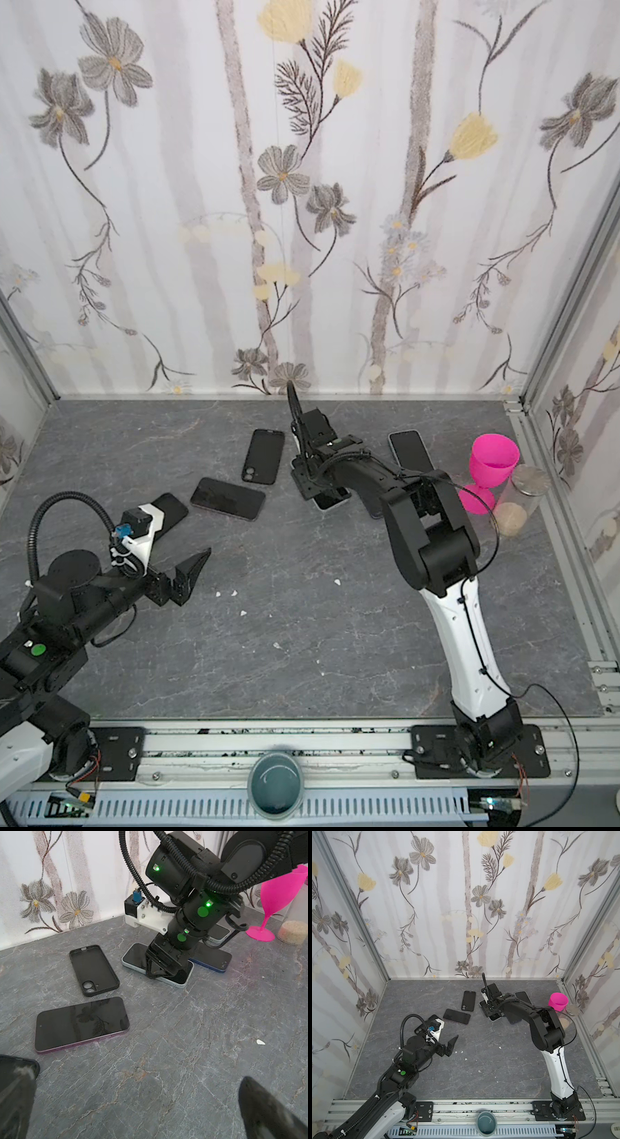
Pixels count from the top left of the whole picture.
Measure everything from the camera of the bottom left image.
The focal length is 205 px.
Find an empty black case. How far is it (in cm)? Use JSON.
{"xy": [93, 970], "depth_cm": 44.0}
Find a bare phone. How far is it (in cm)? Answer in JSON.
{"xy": [81, 1023], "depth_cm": 33.5}
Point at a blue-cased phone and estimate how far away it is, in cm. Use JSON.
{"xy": [212, 959], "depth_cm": 46.7}
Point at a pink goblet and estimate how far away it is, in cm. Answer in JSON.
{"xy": [281, 893], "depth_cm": 47.0}
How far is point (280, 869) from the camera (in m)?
0.215
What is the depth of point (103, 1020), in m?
0.340
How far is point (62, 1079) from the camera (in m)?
0.279
